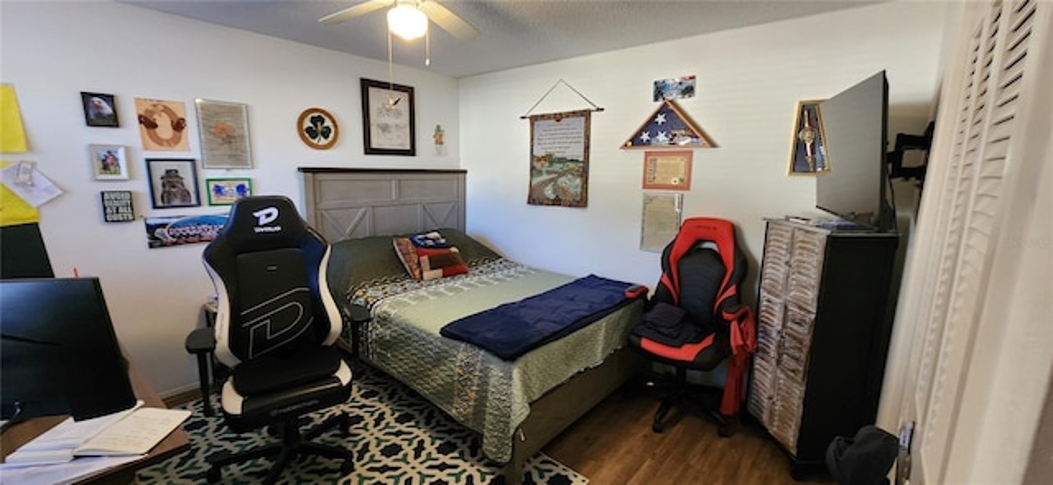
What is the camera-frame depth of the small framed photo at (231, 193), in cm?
282.6
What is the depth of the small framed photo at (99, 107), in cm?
231.8
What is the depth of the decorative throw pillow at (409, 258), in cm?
335.4
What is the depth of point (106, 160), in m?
2.369
